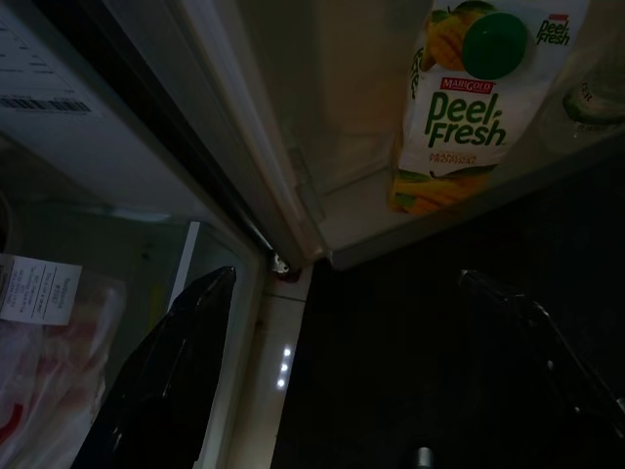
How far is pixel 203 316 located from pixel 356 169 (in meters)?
0.318

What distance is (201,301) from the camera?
85mm

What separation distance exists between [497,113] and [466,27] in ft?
0.153

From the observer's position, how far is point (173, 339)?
2.93 inches

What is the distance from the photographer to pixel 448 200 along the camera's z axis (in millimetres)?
290

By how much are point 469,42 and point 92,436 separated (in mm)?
179

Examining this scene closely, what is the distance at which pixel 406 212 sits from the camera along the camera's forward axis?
1.128 feet

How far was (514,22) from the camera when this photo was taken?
0.154m

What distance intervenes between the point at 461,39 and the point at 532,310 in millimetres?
127

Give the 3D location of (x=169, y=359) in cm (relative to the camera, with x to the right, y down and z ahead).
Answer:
(-2.6, 2.2, 7.0)

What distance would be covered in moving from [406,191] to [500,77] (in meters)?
0.123

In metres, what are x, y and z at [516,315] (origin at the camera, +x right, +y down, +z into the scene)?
(0.040, 0.016, 0.079)

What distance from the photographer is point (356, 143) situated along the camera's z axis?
353 millimetres

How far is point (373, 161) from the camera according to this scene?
0.377 meters

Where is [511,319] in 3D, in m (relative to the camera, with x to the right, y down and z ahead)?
(0.039, 0.017, 0.079)

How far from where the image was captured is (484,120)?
193 mm

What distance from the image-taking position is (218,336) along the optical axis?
0.314 feet
